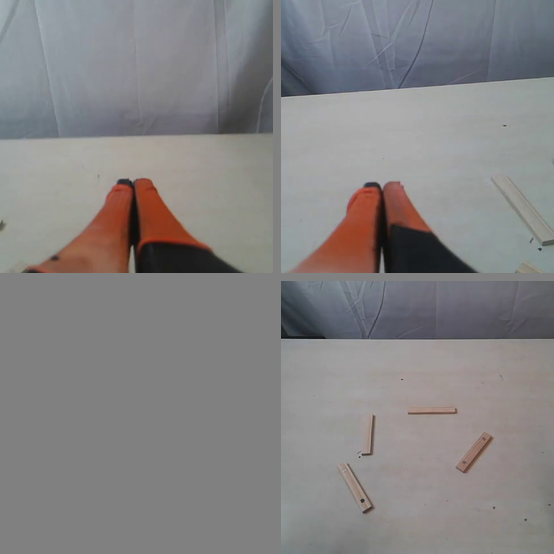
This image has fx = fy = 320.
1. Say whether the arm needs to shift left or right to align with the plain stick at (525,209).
Right
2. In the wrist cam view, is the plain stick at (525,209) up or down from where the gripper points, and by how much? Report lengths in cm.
Down by 15.3 centimeters
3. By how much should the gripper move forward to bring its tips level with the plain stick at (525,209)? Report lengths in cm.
Approx. 20.9 centimeters
